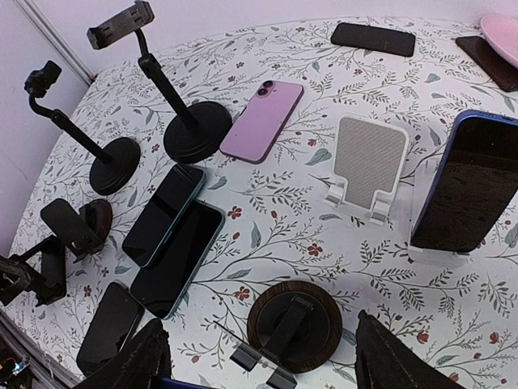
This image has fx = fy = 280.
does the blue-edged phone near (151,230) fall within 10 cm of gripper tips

no

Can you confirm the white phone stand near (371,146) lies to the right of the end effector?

yes

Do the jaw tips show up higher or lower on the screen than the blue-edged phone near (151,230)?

lower

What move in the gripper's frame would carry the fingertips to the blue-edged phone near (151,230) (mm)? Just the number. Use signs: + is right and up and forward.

(-138, -97, 217)

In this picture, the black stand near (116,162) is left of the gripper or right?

left

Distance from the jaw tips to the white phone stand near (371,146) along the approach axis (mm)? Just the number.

156

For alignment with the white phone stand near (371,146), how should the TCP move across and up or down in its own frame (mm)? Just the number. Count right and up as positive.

(95, 29)

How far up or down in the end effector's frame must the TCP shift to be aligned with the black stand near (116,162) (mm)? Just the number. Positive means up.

-44

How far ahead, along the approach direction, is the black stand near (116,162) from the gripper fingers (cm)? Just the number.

33.8

